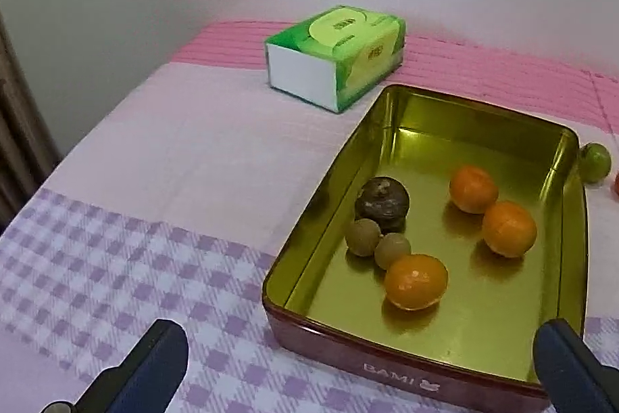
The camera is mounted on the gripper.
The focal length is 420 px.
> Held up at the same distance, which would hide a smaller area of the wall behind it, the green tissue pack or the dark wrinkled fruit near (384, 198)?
the dark wrinkled fruit
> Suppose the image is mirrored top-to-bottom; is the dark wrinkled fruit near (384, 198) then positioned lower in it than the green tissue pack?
no
